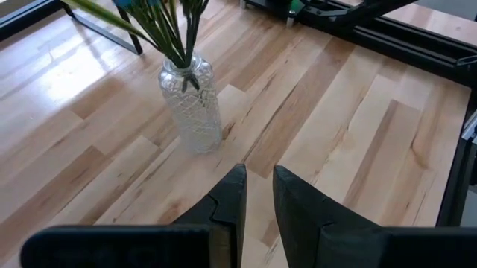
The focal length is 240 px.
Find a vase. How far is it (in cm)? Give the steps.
Pixel: (192, 103)
Edges: (170, 108), (216, 100)
Apparent size = √((216 - 170)² + (108 - 100)²) = 47 px
Physical size ≈ 4.9 cm
Distance from the camera = focal length × physical size / apparent size = 240 × 4.9 / 47 = 25.0 cm
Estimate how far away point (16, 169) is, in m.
0.31
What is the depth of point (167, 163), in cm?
31.2
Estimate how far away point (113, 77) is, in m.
0.40
